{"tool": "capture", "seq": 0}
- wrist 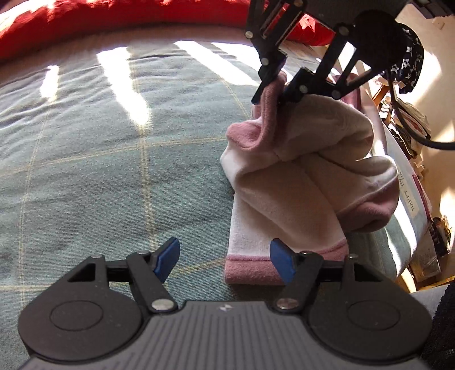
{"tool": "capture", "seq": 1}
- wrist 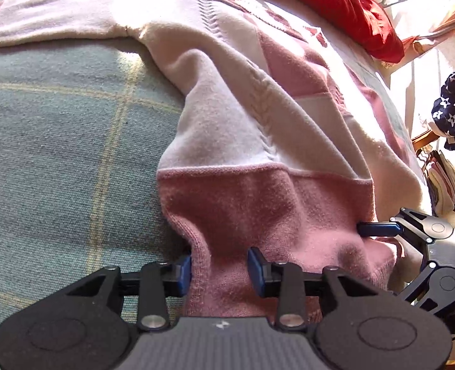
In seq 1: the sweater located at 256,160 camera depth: 16.7 cm.
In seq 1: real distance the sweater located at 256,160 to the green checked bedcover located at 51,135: 14.7 cm.
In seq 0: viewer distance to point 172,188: 22.6 cm.
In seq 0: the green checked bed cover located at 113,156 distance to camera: 22.4 cm.
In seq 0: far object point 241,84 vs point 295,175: Point 241,84.
